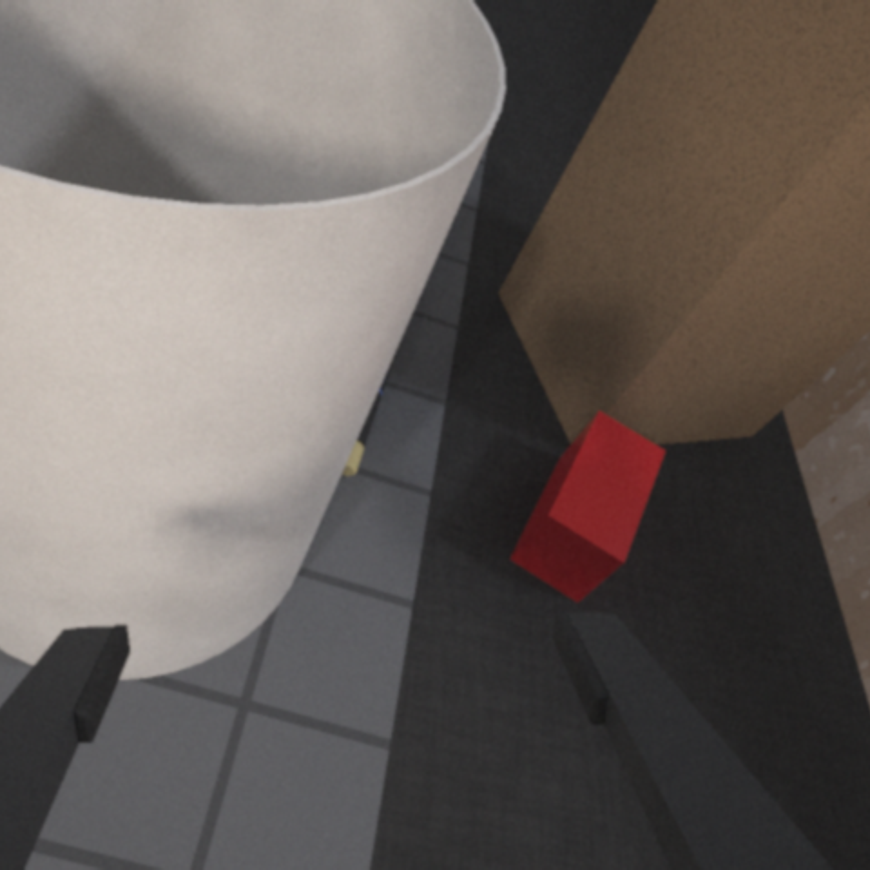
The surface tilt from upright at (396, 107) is 0 deg.
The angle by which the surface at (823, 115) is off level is 90 deg.
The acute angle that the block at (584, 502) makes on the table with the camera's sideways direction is 63 deg.
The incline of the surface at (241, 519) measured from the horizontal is 90 deg.
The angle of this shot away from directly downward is 42 deg.
